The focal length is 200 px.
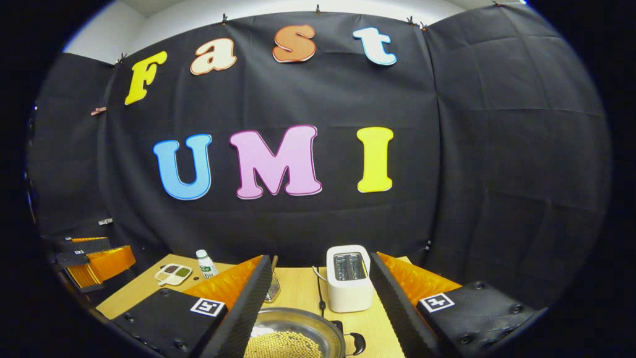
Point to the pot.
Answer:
(290, 348)

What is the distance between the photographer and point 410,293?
0.08 m

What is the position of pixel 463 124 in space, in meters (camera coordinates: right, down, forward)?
(0.685, -0.280, 0.719)

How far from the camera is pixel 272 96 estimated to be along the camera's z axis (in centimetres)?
77.7

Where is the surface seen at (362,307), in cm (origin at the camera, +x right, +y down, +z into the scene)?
(12.4, 41.1, 44.1)

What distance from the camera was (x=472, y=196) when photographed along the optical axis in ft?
2.32

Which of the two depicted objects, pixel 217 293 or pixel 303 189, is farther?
pixel 303 189

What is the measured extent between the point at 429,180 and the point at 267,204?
78.2 cm

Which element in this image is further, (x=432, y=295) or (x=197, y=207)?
(x=197, y=207)

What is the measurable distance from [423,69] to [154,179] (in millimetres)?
1524

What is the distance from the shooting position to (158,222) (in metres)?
0.76

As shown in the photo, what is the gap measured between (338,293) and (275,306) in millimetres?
252

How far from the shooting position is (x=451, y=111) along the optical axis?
76.9 centimetres

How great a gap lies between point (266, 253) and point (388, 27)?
1.53m

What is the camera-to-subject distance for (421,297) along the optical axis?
0.254 feet

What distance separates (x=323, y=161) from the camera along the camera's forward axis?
834 mm

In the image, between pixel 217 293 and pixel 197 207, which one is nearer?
pixel 217 293

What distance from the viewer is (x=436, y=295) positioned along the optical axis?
0.07 metres

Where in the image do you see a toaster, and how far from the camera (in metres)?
(348, 277), 0.460 metres
